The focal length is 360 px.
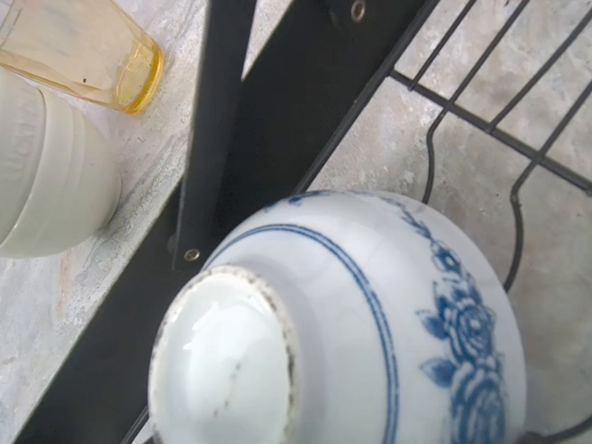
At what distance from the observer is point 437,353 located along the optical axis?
0.235 ft

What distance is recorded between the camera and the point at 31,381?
1.086ft

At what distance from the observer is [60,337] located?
0.317 metres

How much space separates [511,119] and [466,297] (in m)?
0.087

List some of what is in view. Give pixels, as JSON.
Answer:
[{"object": "blue-and-white patterned bowl", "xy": [361, 360]}]

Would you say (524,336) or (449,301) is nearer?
(449,301)

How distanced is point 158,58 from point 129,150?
0.072 m

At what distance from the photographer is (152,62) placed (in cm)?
30.7

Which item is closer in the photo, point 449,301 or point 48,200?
point 449,301

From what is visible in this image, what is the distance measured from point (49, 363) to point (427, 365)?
0.344 m

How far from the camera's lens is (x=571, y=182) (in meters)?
0.112

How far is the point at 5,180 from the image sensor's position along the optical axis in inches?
9.09

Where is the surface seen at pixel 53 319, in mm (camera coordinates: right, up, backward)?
(-203, -80, -331)

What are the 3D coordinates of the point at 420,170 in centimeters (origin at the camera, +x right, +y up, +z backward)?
(5.4, 2.1, -15.0)

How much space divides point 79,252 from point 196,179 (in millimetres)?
262

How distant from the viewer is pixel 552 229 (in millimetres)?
113

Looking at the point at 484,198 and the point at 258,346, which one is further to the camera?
the point at 484,198

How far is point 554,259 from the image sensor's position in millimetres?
110
